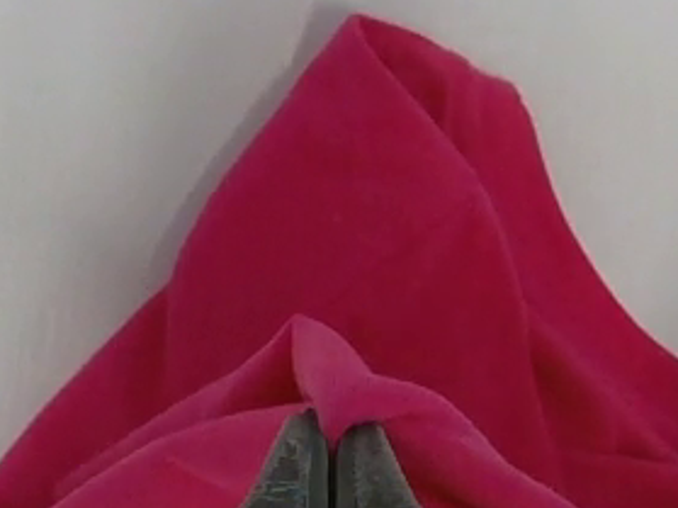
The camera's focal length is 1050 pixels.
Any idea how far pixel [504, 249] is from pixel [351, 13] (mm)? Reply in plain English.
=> Close to 78 mm.
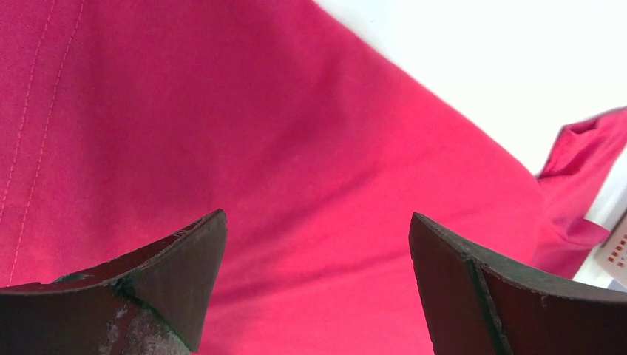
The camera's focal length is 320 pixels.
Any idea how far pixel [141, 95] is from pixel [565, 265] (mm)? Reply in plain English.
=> Close to 520 mm.
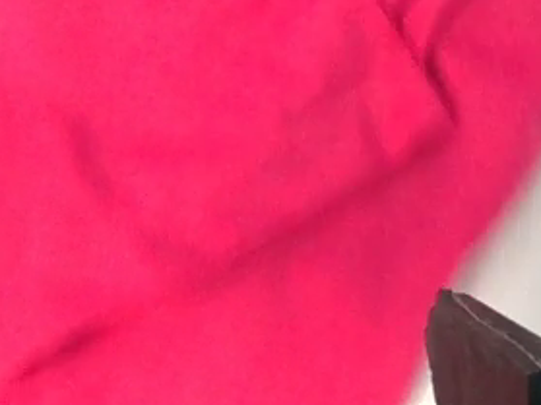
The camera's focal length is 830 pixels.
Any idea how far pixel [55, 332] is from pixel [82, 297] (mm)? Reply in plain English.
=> Close to 14 mm.
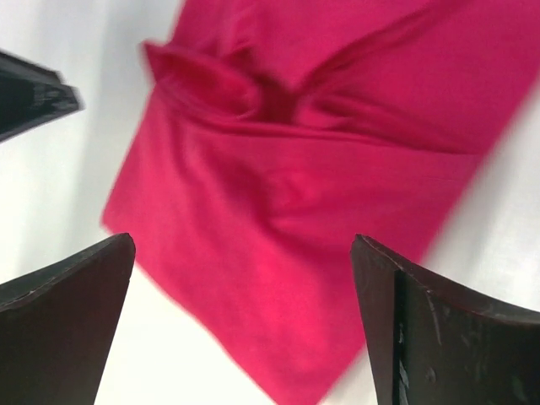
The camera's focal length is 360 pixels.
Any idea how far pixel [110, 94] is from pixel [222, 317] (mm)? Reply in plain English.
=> Close to 219 mm.
